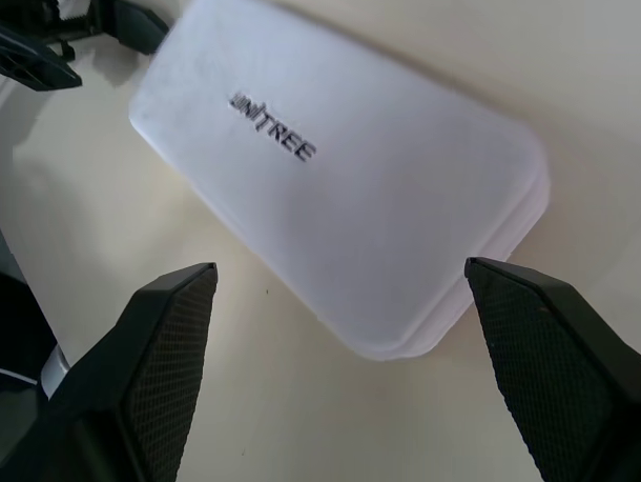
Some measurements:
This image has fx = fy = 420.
Between the point at column 249, row 178 and the point at column 111, row 77, the one that lies farther from the camera is the point at column 111, row 77.
Of the point at column 67, row 26 and the point at column 416, row 318, the more distant from the viewpoint is the point at column 67, row 26.
In camera coordinates, the point at column 326, row 40 has a depth of 16 cm.
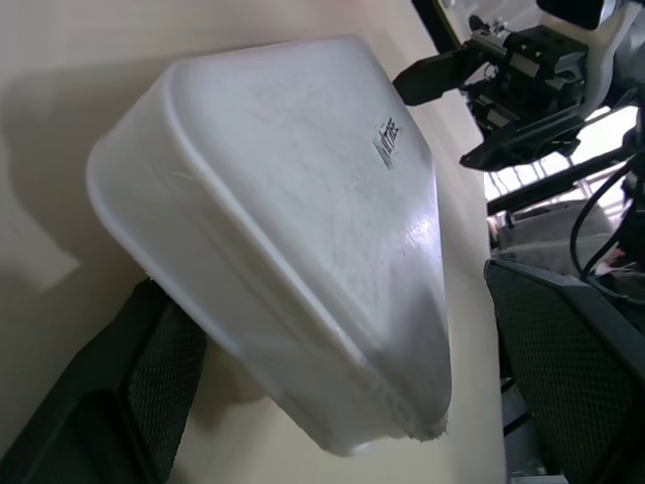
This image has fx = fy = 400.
Between the point at column 437, row 426 and the point at column 399, row 128, the one that lies farther from the camera is the point at column 399, row 128.
Of the point at column 415, row 433 and the point at column 633, row 87, the more distant from the viewpoint is the point at column 633, row 87.
In camera coordinates, the point at column 593, row 386 has a depth of 6 cm.
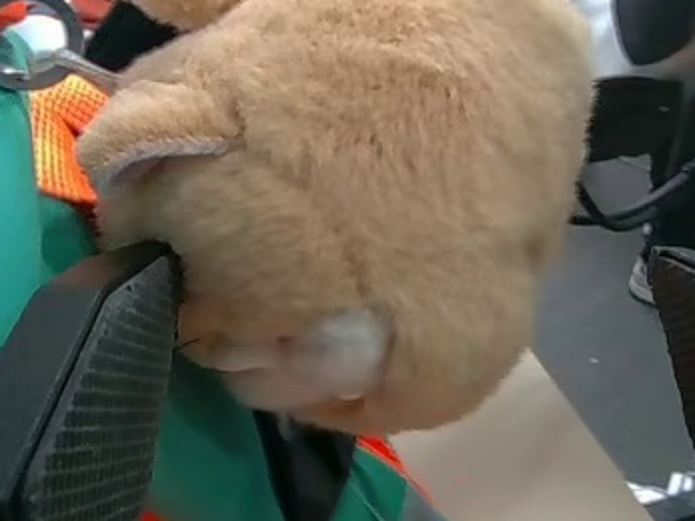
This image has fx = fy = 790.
Of the point at column 55, row 1 and the point at column 223, row 333, the more distant from the viewpoint is the point at column 55, row 1.
In camera coordinates, the point at column 539, row 131 has a depth of 12 cm.
